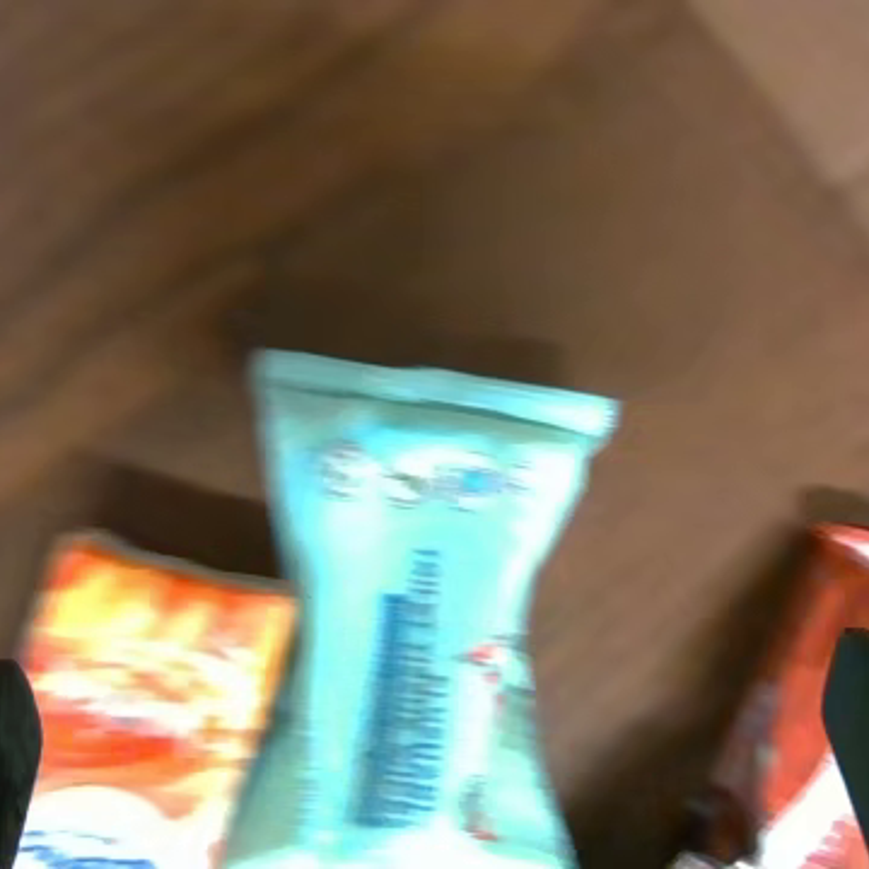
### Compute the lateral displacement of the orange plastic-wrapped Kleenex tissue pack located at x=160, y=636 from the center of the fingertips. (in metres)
left: 0.054

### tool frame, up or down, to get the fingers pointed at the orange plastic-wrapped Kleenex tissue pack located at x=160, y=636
down

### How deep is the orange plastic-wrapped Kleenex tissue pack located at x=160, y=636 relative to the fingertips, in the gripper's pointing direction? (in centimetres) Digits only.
6.1

